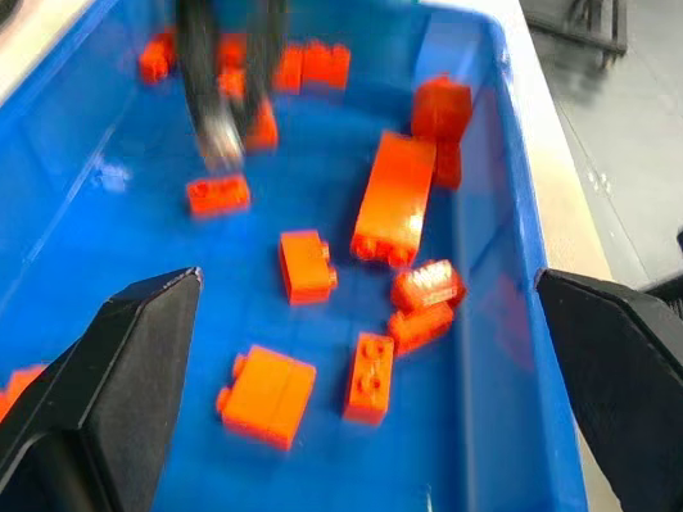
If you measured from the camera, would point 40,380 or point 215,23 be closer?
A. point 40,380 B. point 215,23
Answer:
A
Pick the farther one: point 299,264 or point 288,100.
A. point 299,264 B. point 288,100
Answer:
B
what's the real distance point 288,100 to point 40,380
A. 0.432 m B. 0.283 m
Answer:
B
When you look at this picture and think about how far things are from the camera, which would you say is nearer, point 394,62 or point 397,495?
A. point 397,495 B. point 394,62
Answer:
A
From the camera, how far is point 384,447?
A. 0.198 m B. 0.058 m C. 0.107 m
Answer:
A
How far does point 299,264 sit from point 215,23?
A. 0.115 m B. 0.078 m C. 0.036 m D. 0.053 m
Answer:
A
